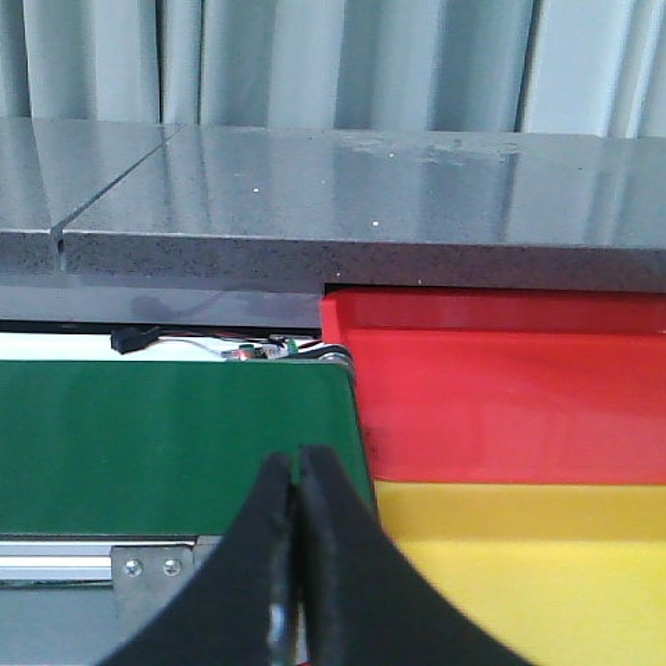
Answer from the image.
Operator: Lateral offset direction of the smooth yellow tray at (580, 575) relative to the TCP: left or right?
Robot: Confirmed: right.
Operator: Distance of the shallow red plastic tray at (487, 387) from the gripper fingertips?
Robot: Something like 43.0 cm.
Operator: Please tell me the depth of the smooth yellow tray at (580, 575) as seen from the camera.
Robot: About 35.4 cm from the camera.
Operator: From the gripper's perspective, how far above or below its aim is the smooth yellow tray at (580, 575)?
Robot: Looks like 17.8 cm down.
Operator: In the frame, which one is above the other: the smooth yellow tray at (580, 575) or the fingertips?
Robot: In the frame, the fingertips are above the smooth yellow tray at (580, 575).
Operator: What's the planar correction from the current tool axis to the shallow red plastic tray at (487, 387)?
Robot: Move the gripper 14.3 cm right and 16.2 cm down.
